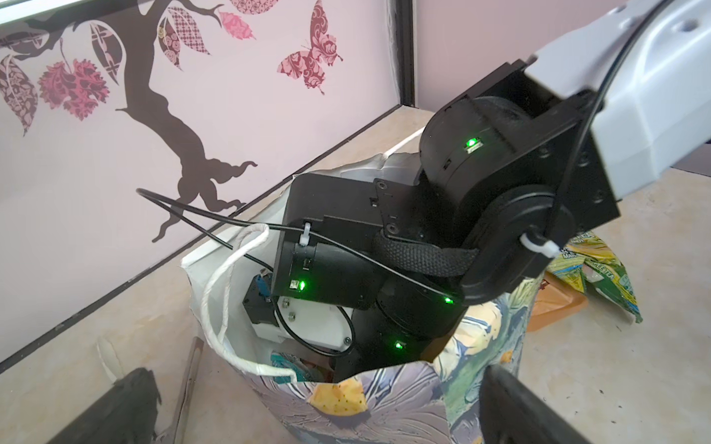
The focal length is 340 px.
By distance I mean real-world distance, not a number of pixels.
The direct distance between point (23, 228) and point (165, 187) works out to 22 cm.
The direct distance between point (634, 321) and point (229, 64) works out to 69 cm.
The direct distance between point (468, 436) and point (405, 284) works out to 9 cm.
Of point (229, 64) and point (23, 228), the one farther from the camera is point (229, 64).
